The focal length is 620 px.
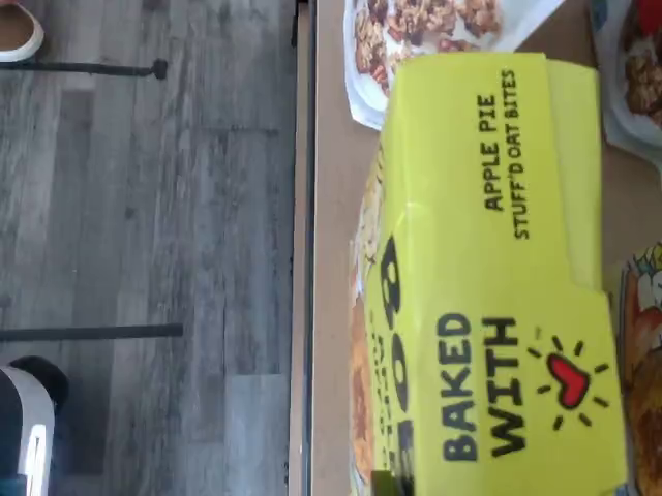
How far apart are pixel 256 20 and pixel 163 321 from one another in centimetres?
58.4

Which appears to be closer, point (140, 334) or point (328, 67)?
point (328, 67)

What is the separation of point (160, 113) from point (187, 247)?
252 millimetres

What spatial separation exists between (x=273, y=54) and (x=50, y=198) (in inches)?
18.31

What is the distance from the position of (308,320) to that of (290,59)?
93.4cm

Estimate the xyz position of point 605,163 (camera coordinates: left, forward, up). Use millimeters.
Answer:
(-133, 314, 48)

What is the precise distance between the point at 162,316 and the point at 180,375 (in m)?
0.099

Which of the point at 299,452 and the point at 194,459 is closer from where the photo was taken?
the point at 299,452

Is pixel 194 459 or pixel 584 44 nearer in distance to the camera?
pixel 584 44

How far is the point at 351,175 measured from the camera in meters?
0.302

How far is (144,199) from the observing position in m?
1.048

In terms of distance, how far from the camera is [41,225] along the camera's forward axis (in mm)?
1020

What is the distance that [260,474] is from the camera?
943 mm

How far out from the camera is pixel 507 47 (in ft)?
0.690

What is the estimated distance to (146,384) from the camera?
964mm

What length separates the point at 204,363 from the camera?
981mm

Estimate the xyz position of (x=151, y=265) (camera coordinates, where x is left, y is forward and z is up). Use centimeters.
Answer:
(30.7, 101.8, -0.9)

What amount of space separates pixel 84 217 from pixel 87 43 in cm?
33.1

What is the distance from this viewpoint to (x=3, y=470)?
601mm

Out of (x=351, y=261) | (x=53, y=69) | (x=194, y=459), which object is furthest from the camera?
(x=53, y=69)

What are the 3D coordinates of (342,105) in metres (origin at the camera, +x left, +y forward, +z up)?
(-0.002, 0.311, 0.077)

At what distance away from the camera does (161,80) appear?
111.4cm

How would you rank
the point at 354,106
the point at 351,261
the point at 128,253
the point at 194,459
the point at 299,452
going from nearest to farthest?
the point at 351,261, the point at 354,106, the point at 299,452, the point at 194,459, the point at 128,253
